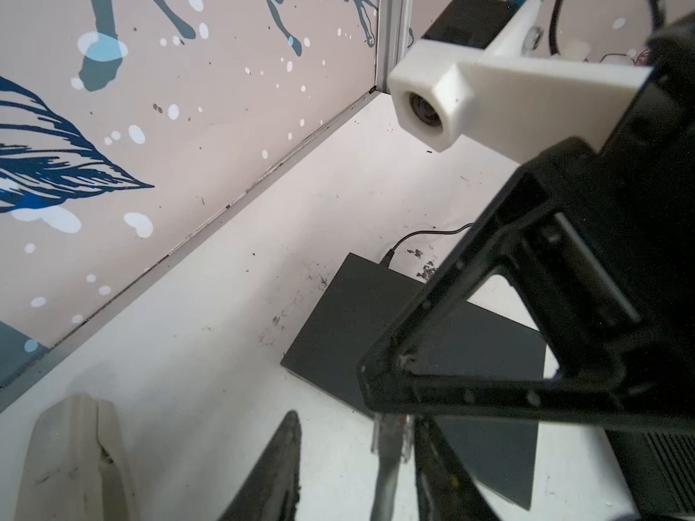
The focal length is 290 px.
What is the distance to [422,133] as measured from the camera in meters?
0.133

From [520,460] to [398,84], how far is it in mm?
195

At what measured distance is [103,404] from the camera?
0.657 feet

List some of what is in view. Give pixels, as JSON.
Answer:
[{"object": "dark flat switch", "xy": [368, 324]}, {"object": "clear plug", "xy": [390, 435]}]

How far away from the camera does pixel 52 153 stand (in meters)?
0.218

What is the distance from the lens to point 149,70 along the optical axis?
24.8cm

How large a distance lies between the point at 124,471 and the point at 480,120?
26.2cm

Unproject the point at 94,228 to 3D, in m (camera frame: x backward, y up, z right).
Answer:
(-0.256, 0.026, -0.217)

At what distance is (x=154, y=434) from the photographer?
199 mm

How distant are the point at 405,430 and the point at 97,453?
0.187 m

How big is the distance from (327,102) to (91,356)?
1.317 feet

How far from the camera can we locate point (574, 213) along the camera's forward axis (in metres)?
0.066

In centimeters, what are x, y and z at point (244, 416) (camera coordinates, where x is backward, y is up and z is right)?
(-20.4, -9.9, -7.0)

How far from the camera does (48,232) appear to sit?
232mm

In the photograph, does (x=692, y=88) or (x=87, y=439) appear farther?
(x=87, y=439)

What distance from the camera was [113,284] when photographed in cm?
28.1

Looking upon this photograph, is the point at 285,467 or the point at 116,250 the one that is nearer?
the point at 285,467

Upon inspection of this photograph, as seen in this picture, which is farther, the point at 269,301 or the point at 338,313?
the point at 269,301
